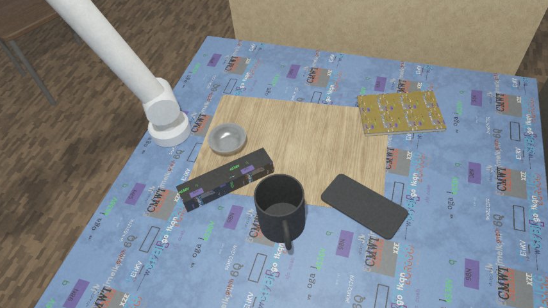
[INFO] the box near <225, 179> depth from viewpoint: 0.844 m
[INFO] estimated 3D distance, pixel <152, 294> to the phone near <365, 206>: 0.423 m
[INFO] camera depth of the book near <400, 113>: 0.955 m
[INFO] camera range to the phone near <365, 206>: 0.815 m
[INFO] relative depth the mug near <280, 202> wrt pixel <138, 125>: -1.363 m
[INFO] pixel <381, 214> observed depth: 0.802 m
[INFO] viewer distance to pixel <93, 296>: 0.754 m
